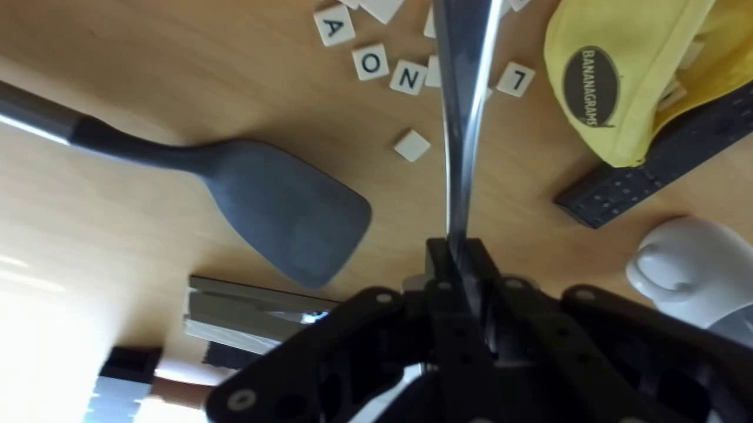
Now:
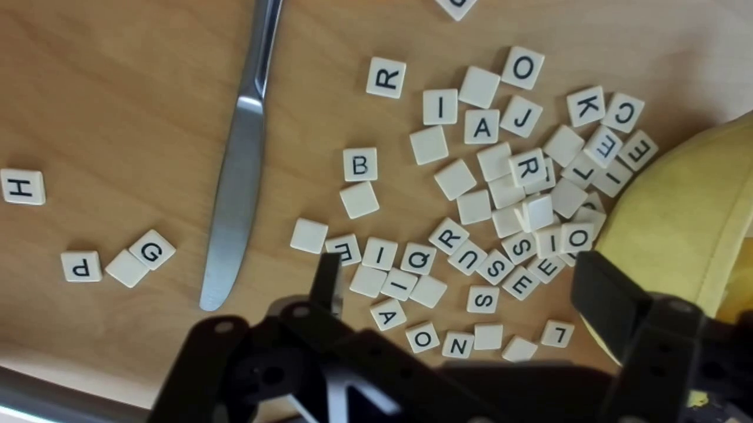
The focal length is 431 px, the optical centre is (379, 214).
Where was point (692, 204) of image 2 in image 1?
out of view
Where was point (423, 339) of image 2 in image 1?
[371, 64]
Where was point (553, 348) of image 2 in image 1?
[507, 96]
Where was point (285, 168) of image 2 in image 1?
out of view
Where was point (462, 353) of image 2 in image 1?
[412, 88]
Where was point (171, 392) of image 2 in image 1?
on the gripper
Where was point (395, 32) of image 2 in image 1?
out of view
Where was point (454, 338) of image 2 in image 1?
[405, 66]
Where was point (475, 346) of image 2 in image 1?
[426, 82]
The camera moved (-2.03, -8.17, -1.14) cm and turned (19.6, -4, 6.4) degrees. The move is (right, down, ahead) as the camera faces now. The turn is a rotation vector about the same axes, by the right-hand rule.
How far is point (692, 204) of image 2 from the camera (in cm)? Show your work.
Match in image 1: out of view, so can't triangulate
Depth by eye ≈ 22.6 cm
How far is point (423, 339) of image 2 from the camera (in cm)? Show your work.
Match in image 1: (371, 64)
Lens distortion: small
Without the rotation = (371, 64) rotated by (-19.6, 4, -6.4) degrees = (393, 217)
Shift in y = 217 - 339 = -122 px
Pixels from centre = 217 - 214 = 3 px
Depth = (focal length * move down - pixels from centre * move ahead) / shift = (431 * (-8.17) - 3 * (-1.14)) / (-122) = (-3521.27 - (-3.42)) / (-122) = -3517.85 / (-122) = 28.8 cm
